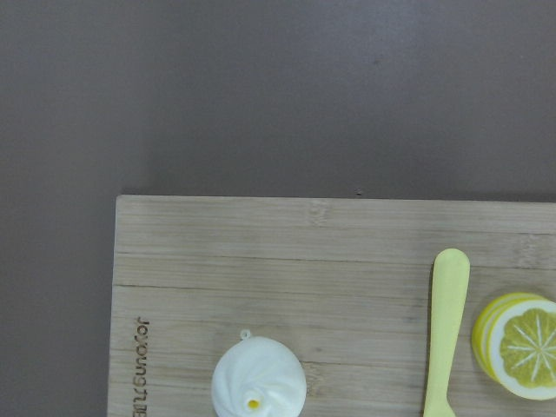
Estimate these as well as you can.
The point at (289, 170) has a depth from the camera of 28.8 centimeters.
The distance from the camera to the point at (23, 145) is 30.8 centimeters.
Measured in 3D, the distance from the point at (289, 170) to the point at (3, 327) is 24.8 centimeters.
